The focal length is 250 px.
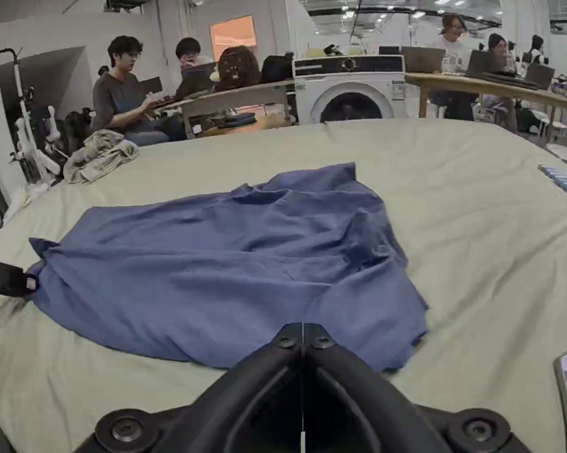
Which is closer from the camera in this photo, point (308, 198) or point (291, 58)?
point (308, 198)

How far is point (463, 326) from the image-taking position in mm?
185

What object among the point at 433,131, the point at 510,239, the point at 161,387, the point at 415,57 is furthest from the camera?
the point at 415,57

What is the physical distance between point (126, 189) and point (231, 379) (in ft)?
2.310

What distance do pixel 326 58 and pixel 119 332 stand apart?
4.495ft

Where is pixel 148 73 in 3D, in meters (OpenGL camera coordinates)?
(-3.126, 3.384, -4.555)

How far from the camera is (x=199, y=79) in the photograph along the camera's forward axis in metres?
1.439

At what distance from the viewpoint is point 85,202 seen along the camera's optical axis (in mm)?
602

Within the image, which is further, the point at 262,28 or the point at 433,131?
the point at 262,28

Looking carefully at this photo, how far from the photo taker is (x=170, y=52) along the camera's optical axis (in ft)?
15.496

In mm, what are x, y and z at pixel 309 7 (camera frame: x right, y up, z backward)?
(615, 6166, -5397)

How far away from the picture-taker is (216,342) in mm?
211

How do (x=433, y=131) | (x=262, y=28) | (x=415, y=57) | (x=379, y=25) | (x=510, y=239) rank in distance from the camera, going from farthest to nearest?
(x=379, y=25) > (x=262, y=28) > (x=415, y=57) > (x=433, y=131) > (x=510, y=239)

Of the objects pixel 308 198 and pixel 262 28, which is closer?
pixel 308 198

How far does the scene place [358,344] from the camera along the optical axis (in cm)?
18.5

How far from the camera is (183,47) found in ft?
5.365

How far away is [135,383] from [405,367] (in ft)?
0.778

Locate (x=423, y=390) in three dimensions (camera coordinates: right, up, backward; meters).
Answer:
(0.106, -0.129, -0.151)

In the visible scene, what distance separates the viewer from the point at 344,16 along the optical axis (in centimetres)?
550.7

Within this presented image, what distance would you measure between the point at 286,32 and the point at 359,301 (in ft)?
21.193

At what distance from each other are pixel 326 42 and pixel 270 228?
7.874 m

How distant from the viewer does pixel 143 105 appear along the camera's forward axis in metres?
1.424

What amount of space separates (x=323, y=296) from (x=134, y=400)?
20.2 cm
